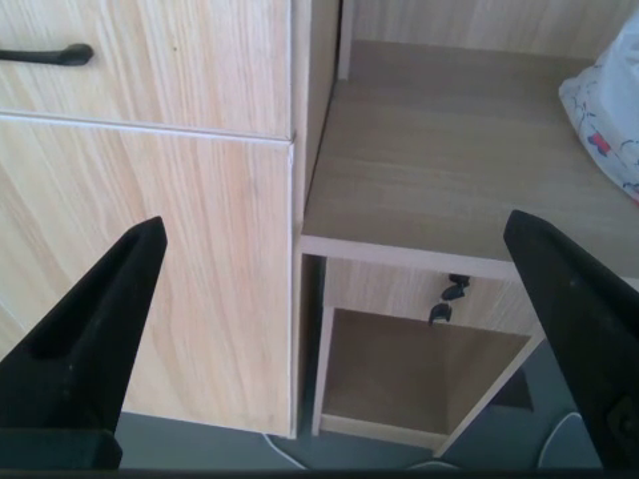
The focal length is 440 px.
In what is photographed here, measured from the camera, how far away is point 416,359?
3.252 feet

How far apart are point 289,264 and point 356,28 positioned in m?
0.471

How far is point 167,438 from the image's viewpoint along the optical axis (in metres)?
1.021

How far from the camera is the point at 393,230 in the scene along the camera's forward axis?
47.1 cm

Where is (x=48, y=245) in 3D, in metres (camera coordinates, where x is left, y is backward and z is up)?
(0.361, -0.558, -0.008)

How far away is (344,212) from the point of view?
0.487 metres

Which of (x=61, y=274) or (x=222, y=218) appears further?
(x=61, y=274)

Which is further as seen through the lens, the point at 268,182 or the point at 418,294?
the point at 418,294

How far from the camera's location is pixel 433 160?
555 mm

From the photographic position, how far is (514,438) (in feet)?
3.366

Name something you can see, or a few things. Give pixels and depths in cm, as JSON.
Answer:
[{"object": "drawer cabinet", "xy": [95, 173], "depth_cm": 44.3}]

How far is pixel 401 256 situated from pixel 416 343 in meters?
0.611

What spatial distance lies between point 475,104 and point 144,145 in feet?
1.538

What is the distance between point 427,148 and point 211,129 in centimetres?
30.1

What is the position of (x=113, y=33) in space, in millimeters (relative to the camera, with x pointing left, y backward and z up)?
(159, -328, 158)

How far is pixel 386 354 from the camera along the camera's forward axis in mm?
994

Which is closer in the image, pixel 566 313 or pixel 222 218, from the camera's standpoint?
pixel 566 313

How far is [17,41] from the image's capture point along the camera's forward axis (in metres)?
0.343
